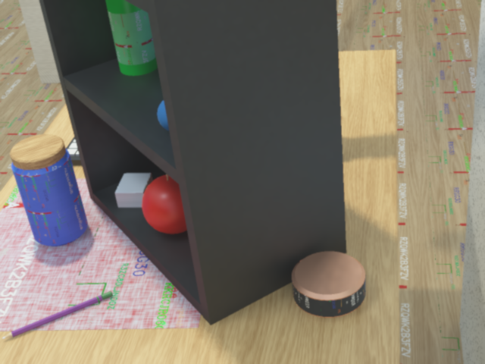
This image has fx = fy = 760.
Can you estimate how far the pencil @ <59, 315> is from the jar @ <48, 189> (millimetres)?

168

how far away is the can @ <329, 284> from pixel <264, 171>
Give it in millimetres.

153

The pencil @ <59, 315> and the block @ <132, 189>: how much farther off is the second one (millimetres)?

144

Can you tell how far pixel <68, 138> is from the camera (millimetres)?

1296

Which is nearer to us in this shot, pixel <367, 1> or the can @ <329, 284>?

can @ <329, 284>

need distance pixel <68, 138> to the block @ <132, 189>
Give it in millimetres.

291

Estimate depth: the jar @ <48, 189>. Give it in millimetres.

984

